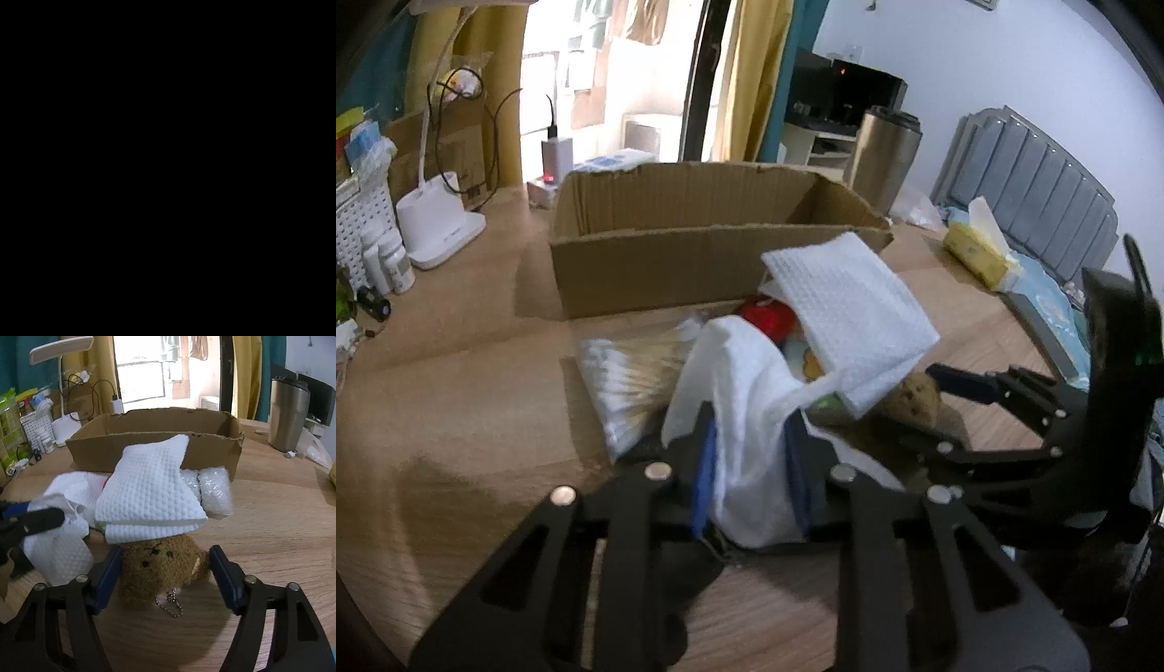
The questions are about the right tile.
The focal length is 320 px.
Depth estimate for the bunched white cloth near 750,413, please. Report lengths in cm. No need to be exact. That's 11 centimeters.
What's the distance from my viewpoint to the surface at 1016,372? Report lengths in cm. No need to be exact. 15 centimeters.
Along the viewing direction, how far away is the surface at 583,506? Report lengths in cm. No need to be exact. The camera is 7 centimeters from the surface at 583,506.
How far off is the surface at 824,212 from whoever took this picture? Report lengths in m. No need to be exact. Roughly 0.32 meters.
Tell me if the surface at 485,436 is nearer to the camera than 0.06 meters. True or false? False.
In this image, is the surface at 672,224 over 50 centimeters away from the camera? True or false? False.
